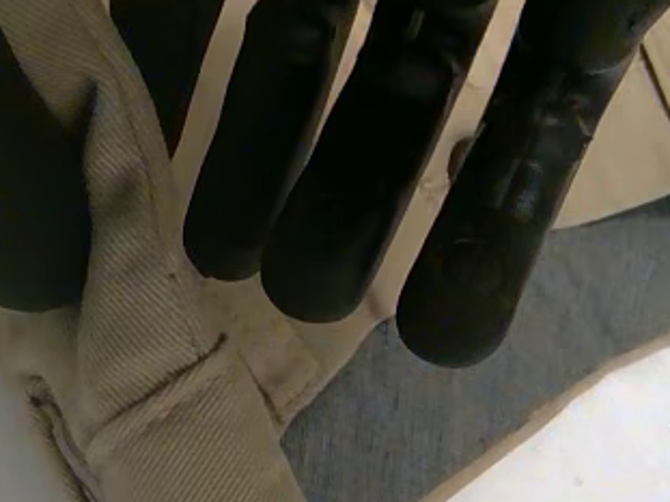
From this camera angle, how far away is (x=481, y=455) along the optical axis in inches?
7.89

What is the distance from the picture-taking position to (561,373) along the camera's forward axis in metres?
0.226

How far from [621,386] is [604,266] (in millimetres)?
34

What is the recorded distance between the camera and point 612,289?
0.816 ft

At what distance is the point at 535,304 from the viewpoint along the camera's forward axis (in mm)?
231

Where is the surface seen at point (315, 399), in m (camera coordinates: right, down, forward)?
(-0.004, 0.032, 0.184)

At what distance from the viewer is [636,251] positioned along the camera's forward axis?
261mm

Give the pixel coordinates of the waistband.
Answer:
(201,481)

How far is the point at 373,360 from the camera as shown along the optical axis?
196mm

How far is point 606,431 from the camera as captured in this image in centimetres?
22.7

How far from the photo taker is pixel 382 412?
191mm

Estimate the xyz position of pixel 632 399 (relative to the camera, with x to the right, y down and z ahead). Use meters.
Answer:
(0.078, 0.040, 0.238)
